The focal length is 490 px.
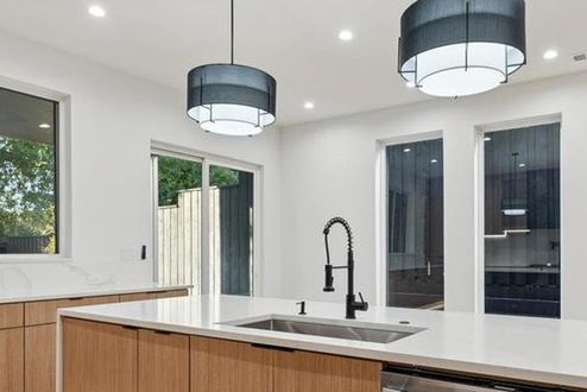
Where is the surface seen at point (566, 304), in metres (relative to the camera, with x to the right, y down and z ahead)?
(2.62, 1.04, 4.44)

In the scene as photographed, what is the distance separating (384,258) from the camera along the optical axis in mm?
5865

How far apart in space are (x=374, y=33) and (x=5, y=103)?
301 cm

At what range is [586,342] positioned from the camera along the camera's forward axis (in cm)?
158

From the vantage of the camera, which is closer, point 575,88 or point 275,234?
point 575,88

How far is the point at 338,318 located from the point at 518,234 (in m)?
3.41

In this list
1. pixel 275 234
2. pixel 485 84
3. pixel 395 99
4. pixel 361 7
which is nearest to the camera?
pixel 485 84

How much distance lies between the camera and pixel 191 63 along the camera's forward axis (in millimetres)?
4693

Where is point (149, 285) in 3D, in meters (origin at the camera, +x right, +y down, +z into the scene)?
(-1.35, 0.87, 4.66)

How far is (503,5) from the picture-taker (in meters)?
1.75

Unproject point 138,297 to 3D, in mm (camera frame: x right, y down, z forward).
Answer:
(-1322, 890, 4228)

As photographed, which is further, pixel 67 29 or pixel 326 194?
pixel 326 194

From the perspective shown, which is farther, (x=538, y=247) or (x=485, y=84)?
(x=538, y=247)

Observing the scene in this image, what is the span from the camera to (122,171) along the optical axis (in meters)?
4.83

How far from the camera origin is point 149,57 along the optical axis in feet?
15.1

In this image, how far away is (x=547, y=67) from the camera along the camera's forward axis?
4.51m

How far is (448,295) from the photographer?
5.13 meters

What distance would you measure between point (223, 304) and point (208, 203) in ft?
10.4

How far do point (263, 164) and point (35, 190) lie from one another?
2915 mm

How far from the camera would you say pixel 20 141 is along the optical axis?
4258 mm

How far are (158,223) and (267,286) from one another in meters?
1.88

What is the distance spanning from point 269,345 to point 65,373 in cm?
142

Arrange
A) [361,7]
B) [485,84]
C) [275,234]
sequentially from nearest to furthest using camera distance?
1. [485,84]
2. [361,7]
3. [275,234]
